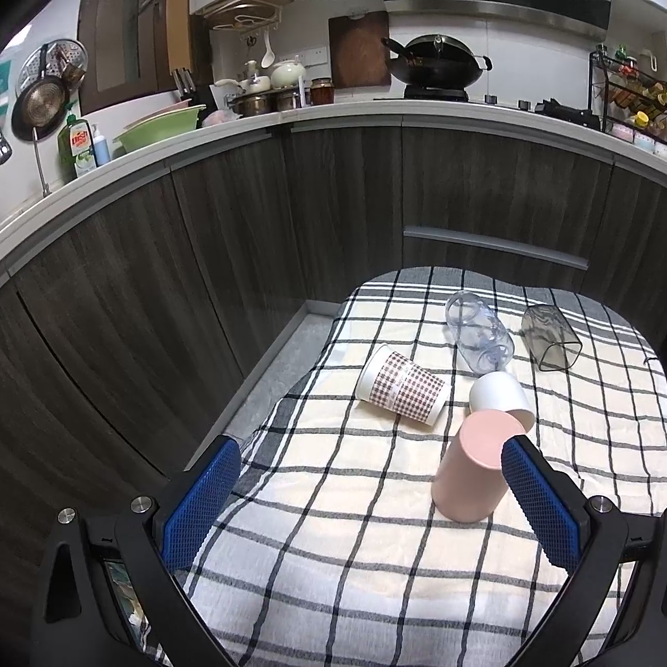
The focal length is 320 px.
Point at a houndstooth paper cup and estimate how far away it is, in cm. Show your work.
Location: (393, 383)
Opposite edges: (363, 368), (444, 400)
Span in the image = √((444 - 363)² + (400 - 368)²) = 87 px
Actual span ≈ 9.3 cm
Depth = focal length · actual span / span in the image = 320 · 9.3 / 87 = 34.2 cm
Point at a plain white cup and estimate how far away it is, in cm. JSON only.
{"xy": [498, 390], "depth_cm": 31.0}
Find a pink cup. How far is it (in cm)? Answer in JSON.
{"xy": [470, 485], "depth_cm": 22.4}
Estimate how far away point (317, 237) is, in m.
1.026
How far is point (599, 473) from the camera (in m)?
0.280
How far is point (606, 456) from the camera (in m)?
0.295
